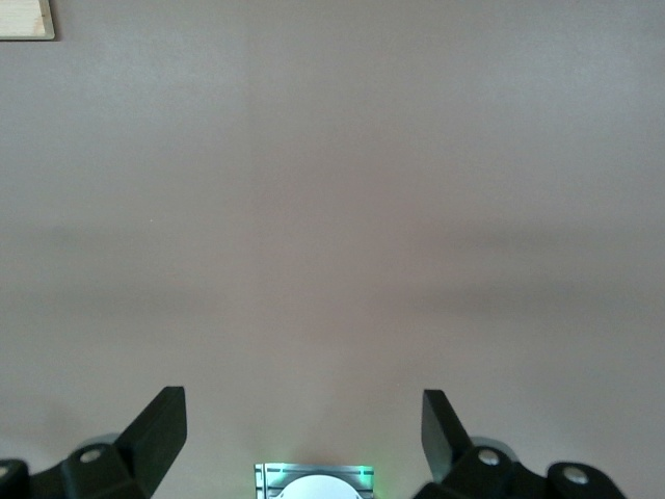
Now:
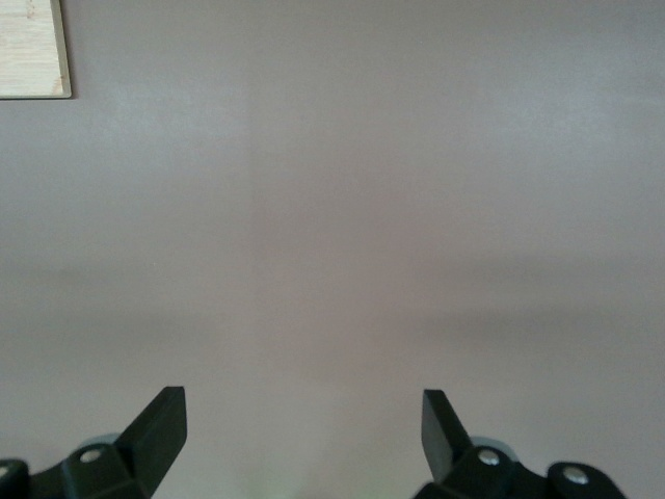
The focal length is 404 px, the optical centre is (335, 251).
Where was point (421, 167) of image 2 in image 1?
[430, 119]
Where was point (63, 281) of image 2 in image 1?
[58, 237]
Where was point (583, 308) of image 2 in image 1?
[592, 268]
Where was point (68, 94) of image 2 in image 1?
[50, 35]
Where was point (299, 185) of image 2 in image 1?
[301, 137]
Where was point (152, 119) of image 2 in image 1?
[143, 64]
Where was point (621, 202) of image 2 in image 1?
[640, 157]
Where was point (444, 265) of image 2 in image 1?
[451, 223]
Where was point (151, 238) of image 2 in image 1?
[146, 193]
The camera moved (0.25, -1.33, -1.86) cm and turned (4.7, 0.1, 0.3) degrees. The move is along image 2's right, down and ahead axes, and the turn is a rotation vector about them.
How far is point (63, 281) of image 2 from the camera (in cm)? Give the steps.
In image 1: (58, 237)
Lens distortion: small
With the camera's turn undone = (58, 237) rotated by (-4.7, -0.1, -0.3) degrees = (57, 272)
Parallax in y = 272 - 281 = -9 px, too small to triangulate
Depth ~ 57.0 cm
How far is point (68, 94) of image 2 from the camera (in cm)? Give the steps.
In image 1: (50, 35)
Lens distortion: small
With the camera's turn undone = (50, 35) rotated by (-4.7, -0.1, -0.3) degrees = (59, 77)
Parallax in y = 77 - 94 = -17 px
Pixels from centre = 77 - 251 = -174 px
Depth = (focal length * move down - pixels from centre * move ahead) / parallax = (404 * (-1.33) - (-174) * (-1.86)) / (-17) = (-537.32 - 323.64) / (-17) = -860.96 / (-17) = 50.6 cm
